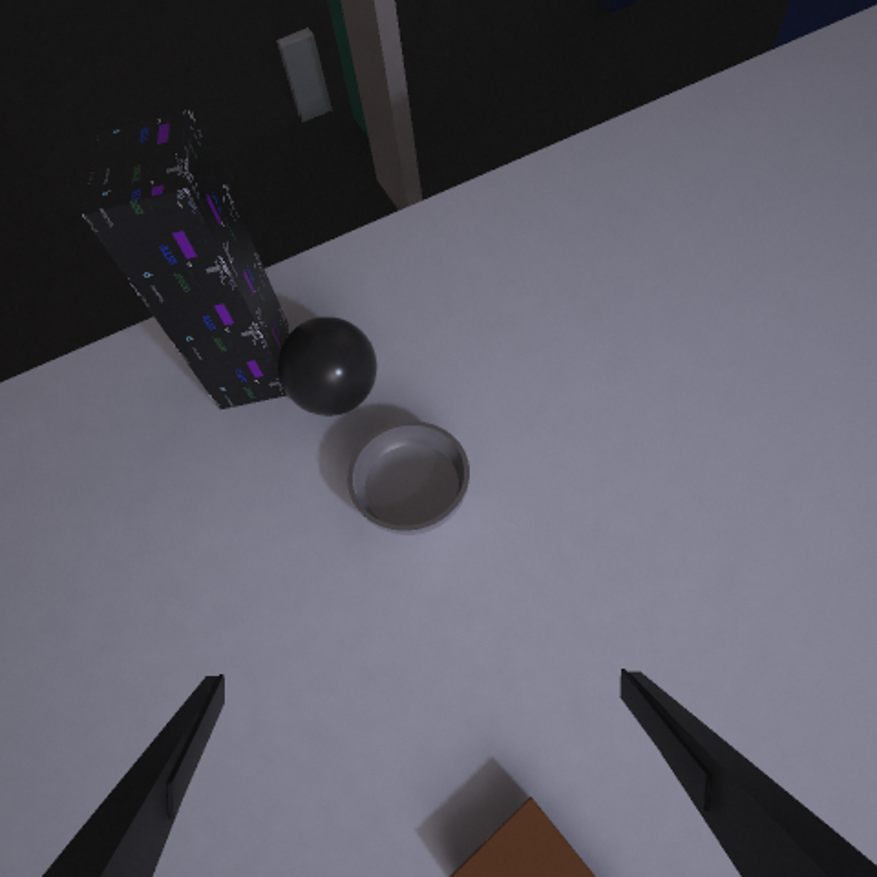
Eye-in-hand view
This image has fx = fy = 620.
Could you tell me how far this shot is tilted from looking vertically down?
About 31°
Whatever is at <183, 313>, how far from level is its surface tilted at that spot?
About 90°
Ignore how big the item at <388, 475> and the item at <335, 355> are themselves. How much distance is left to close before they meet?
About 2.5 centimeters
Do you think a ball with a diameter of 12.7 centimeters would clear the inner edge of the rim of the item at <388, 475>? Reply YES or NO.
NO
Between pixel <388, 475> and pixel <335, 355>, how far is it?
About 8.4 centimeters
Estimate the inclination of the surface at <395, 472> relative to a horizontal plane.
About 0°
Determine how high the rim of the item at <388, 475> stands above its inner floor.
About 1.6 centimeters
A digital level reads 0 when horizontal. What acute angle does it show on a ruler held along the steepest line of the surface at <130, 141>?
About 0°
